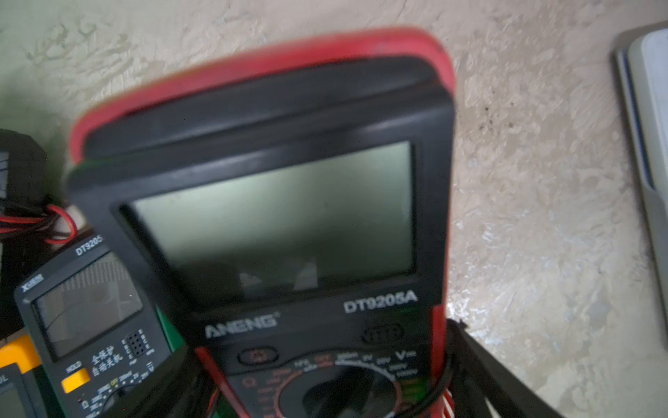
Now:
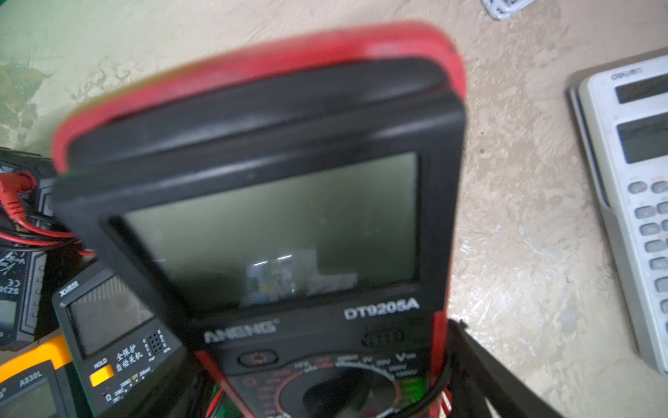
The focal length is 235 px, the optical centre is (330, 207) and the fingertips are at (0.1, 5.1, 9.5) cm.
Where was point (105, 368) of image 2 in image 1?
[79, 372]
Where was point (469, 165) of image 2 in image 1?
[495, 141]
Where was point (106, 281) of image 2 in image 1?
[77, 273]
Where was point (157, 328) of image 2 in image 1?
[139, 327]
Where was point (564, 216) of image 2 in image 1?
[600, 200]
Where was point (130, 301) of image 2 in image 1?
[108, 296]
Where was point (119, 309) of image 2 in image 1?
[95, 305]
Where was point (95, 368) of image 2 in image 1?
[67, 372]
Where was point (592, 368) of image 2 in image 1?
[620, 364]
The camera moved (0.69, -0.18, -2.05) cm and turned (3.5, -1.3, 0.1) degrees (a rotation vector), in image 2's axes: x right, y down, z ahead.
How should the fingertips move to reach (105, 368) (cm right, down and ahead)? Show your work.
In image 1: (79, 372)
Lens distortion: small
Without the rotation = (79, 372) rotated by (-3.5, 1.3, -0.1) degrees = (79, 390)
Parallax in x = 79 − 105 = -26 px
Pixels from centre = 79 − 330 = -251 px
Depth = (focal length × move right − pixels from centre × move ahead) / parallax = (235 × 0.69 − (-251) × (-2.05)) / (-26) = (162.15 − 514.55) / (-26) = -352.4 / (-26) = 13.6 cm
Right of the camera ≈ -13.1 cm
Down from the camera ≈ 8.7 cm
From the fingertips = (right, down, depth) − fingertips = (-13.1, 8.7, 13.6) − (0.1, 5.1, 9.5) = (-13.2, 3.6, 4.1) cm
Is that point where the fingertips would close? no
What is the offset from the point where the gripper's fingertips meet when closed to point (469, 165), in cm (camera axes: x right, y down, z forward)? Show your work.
In image 1: (495, 141)
Lens distortion: small
Without the rotation = (495, 141) rotated by (-3.5, 1.3, -0.1) degrees = (500, 155)
Parallax in x = 500 − 469 = 31 px
Pixels from centre = 500 − 330 = 170 px
Depth = (focal length × move right − pixels from centre × move ahead) / parallax = (235 × 0.69 − 170 × (-2.05)) / 31 = (162.15 − (-348.5)) / 31 = 510.65 / 31 = 16.5 cm
Right of the camera ≈ 9.8 cm
Down from the camera ≈ -2.7 cm
From the fingertips = (right, down, depth) − fingertips = (9.8, -2.7, 16.5) − (0.1, 5.1, 9.5) = (9.7, -7.8, 7.0) cm
Is that point where the fingertips would close? no
